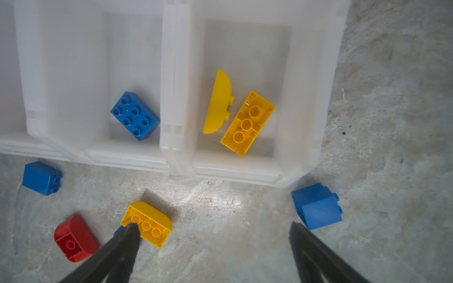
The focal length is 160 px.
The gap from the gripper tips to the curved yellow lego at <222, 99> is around 11.7 centimeters.
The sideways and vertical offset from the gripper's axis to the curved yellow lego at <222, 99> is 0.3 centimeters to the right and 5.0 centimeters up.
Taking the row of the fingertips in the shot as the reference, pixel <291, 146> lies above it.
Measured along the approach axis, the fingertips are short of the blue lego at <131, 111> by 11.8 centimeters.
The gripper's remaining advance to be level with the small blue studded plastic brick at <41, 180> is 11.0 centimeters.
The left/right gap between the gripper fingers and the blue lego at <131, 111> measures 10.4 centimeters to the left.
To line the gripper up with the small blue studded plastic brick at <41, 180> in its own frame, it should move 24.7 centimeters to the left and 5.6 centimeters down.
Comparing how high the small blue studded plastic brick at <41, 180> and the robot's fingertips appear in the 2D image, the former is higher.
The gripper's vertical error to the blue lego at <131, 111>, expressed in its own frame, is 3.4 centimeters up.
